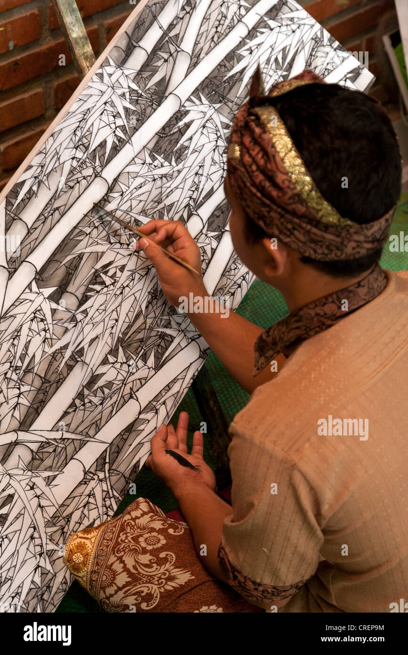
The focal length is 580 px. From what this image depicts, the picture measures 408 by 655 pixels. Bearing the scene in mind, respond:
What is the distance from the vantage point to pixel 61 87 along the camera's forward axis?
170 centimetres

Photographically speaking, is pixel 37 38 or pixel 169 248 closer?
pixel 169 248

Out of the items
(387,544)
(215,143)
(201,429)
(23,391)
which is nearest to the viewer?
(387,544)

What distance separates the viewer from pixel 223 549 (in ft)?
3.09

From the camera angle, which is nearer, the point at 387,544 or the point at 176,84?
the point at 387,544

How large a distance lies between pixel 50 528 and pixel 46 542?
0.08 ft

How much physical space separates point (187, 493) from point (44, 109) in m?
1.18

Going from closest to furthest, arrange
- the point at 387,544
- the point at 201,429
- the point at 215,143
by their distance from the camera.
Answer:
the point at 387,544 < the point at 215,143 < the point at 201,429

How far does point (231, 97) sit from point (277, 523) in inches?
38.1

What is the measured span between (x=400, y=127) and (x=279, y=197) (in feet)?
6.81

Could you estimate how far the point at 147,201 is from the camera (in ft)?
4.07

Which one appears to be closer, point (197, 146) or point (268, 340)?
point (268, 340)

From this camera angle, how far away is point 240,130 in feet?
2.69

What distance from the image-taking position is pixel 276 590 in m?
0.91

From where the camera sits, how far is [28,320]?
3.68 feet

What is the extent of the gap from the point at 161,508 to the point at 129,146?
3.42 ft

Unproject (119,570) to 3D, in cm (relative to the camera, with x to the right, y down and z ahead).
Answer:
(-15, 44, 106)

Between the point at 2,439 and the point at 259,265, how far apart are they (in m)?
0.59

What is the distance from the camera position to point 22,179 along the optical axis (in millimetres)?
1137

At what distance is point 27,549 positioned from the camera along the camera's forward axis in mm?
1057

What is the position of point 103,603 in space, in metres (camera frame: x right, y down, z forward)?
(-0.18, 0.51, 1.07)

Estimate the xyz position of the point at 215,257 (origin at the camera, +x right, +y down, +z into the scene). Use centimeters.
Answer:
(3, -16, 130)

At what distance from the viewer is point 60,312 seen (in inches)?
45.2
